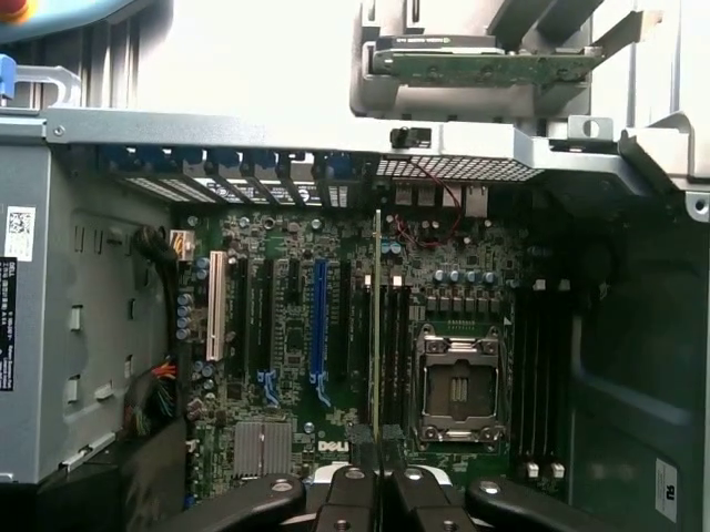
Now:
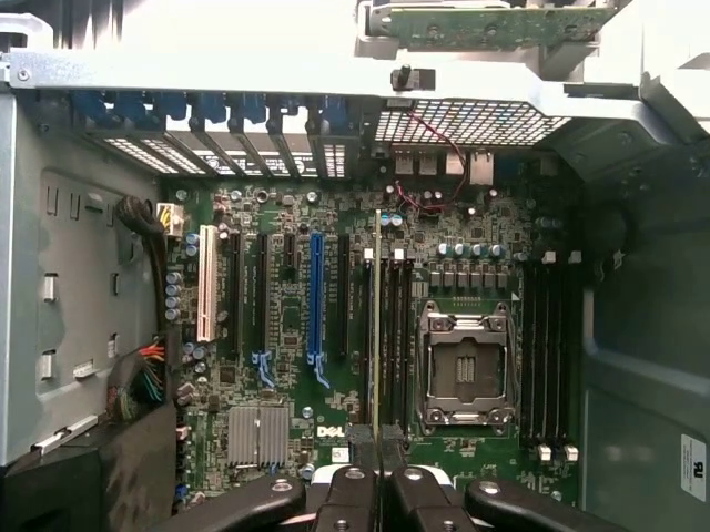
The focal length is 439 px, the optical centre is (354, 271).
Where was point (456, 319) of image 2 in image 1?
[451, 342]
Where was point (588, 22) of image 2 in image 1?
[578, 67]
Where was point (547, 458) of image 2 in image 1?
[535, 474]
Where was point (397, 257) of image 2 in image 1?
[396, 283]
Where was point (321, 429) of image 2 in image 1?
[321, 444]
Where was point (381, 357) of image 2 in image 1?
[379, 376]
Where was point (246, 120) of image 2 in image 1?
[257, 165]
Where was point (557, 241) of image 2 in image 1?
[547, 269]
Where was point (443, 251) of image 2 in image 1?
[439, 277]
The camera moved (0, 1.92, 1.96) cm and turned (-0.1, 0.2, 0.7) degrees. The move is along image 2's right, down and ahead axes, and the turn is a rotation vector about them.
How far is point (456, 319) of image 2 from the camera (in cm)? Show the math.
Same point in image 1: (451, 342)
Lens distortion: small
Corrected for the turn = (451, 342) rotated by (0.1, -0.2, -0.7) degrees = (450, 340)
Shift in y = 340 - 319 = 21 px
Pixels from centre = 340 - 271 = 69 px
Depth = (focal length * move down - pixels from centre * move ahead) / shift = (439 * 1.92 - 69 * 1.96) / 21 = (842.88 - 135.24) / 21 = 707.64 / 21 = 33.7 cm
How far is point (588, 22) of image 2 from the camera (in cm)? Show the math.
Same point in image 1: (578, 67)
Lens distortion: small
Corrected for the turn = (578, 67) rotated by (0.1, -0.2, -0.7) degrees = (574, 64)
Shift in y = 64 - 22 = 42 px
Pixels from centre = 64 - 271 = -207 px
Depth = (focal length * move down - pixels from centre * move ahead) / shift = (439 * 1.92 - (-207) * 1.96) / 42 = (842.88 - (-405.72)) / 42 = 1248.6 / 42 = 29.7 cm
